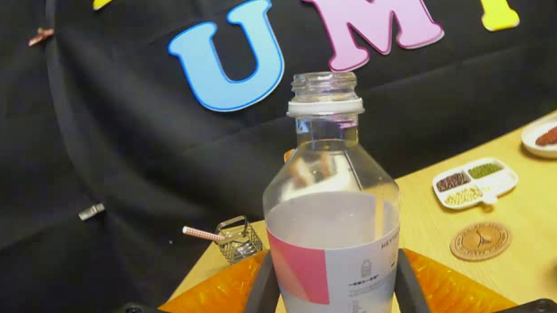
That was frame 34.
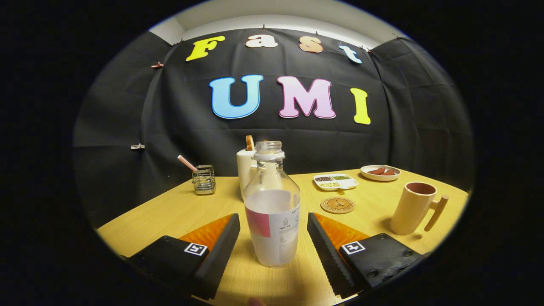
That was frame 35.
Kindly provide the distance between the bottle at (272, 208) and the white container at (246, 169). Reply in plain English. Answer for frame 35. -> The bottle at (272, 208) and the white container at (246, 169) sit about 24.8 centimetres from each other.
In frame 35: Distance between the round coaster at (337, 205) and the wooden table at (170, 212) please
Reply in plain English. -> The direct distance between the round coaster at (337, 205) and the wooden table at (170, 212) works out to 45.2 centimetres.
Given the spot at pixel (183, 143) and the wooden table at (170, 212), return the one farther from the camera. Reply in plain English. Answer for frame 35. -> Given the spot at pixel (183, 143) and the wooden table at (170, 212), the farther one from the lens is the spot at pixel (183, 143).
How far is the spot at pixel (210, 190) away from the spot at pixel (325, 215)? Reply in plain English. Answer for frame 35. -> As the crow flies, the spot at pixel (210, 190) to the spot at pixel (325, 215) is 36.5 centimetres.
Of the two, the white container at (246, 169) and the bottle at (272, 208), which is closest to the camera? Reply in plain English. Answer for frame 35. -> Comparing the white container at (246, 169) with the bottle at (272, 208), the nearer to the camera is the bottle.
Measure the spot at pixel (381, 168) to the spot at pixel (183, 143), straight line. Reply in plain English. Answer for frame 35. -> In the real scene, the spot at pixel (381, 168) and the spot at pixel (183, 143) are separated by 107.0 centimetres, point to point.
